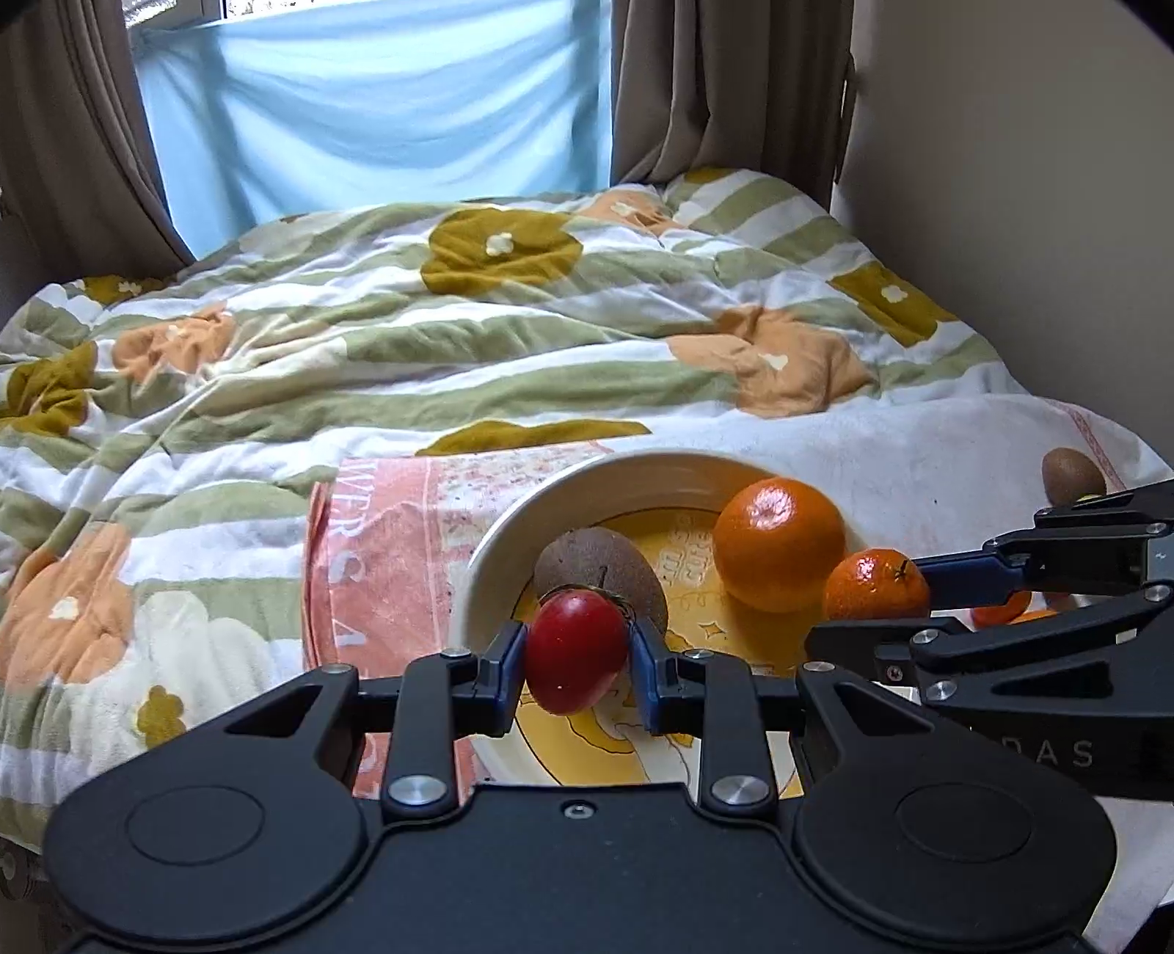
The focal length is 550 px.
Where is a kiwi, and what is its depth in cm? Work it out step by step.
Location: (601, 558)
Opposite edges: (541, 552), (663, 590)
Size in the image = √((663 - 541)² + (590 - 552)²) = 128 px
Real size ≈ 5.2 cm
Depth = focal length · real size / size in the image = 550 · 5.2 / 128 = 22.3 cm
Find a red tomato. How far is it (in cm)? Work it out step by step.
Location: (577, 641)
Opposite edges: (536, 701), (608, 600)
Size in the image = √((608 - 536)² + (701 - 600)²) = 124 px
Real size ≈ 3.2 cm
Depth = focal length · real size / size in the image = 550 · 3.2 / 124 = 14.2 cm
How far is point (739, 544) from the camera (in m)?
0.222
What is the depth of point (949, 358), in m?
0.685
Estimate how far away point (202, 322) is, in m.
0.710
